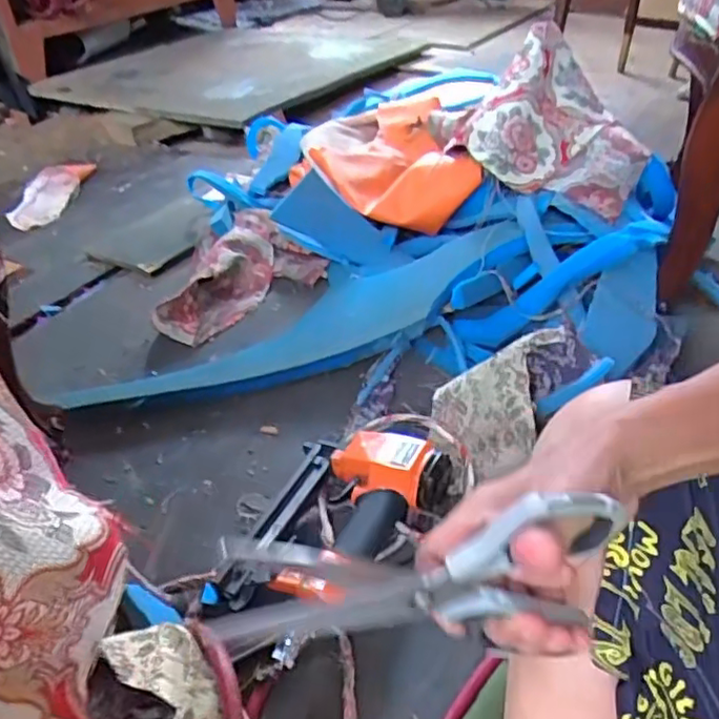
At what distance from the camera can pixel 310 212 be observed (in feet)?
2.99

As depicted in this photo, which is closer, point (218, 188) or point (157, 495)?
point (157, 495)

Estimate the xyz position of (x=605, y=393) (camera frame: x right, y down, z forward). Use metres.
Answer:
(0.183, 0.025, 0.473)

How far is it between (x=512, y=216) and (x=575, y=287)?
0.539ft

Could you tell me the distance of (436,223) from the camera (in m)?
0.94

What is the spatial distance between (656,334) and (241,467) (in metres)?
0.51

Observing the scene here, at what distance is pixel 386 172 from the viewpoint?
1.03m

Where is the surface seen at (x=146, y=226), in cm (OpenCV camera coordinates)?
(-37.2, -23.2, 111.4)

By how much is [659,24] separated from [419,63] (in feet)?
2.79

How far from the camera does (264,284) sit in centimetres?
96.3

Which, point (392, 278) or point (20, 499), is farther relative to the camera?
point (392, 278)

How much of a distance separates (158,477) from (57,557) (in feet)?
1.29

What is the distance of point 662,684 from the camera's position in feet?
1.31

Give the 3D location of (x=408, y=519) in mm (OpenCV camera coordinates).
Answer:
(48, 158, 627)

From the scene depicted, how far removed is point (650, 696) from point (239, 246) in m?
0.80

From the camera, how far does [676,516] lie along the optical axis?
412mm

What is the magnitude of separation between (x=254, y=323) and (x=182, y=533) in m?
0.35

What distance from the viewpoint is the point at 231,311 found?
928mm

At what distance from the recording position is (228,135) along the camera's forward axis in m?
1.60

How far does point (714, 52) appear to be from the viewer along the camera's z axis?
2.159 ft

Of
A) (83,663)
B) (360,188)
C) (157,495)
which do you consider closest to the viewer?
(83,663)

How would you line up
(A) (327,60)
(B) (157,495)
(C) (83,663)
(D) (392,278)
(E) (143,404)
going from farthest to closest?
(A) (327,60) → (D) (392,278) → (E) (143,404) → (B) (157,495) → (C) (83,663)

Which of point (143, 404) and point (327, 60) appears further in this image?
point (327, 60)
